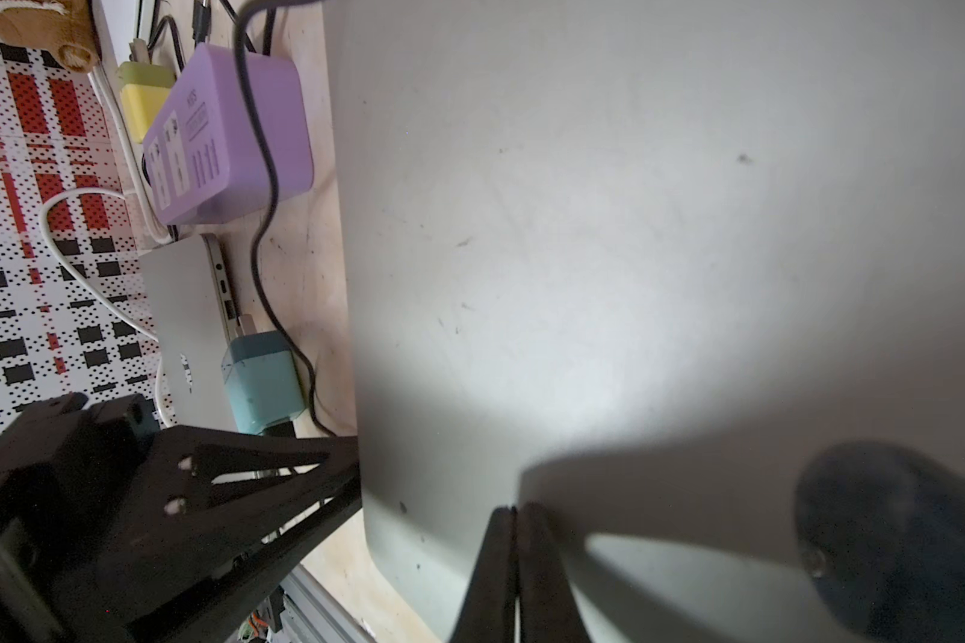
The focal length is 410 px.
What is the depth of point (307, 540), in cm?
15.8
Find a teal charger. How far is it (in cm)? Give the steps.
Location: (262, 387)
Opposite edges: (249, 334), (272, 425)
Span in pixels = √((272 − 249)² + (425 − 334)²) = 94 px
True span ≈ 4.7 cm
Depth = focal length × true span / span in pixels = 410 × 4.7 / 94 = 20.5 cm
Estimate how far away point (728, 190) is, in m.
0.058
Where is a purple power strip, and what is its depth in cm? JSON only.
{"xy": [202, 156], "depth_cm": 17.0}
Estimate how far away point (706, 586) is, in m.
0.072
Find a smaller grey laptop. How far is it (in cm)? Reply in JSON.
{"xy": [186, 274], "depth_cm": 31.2}
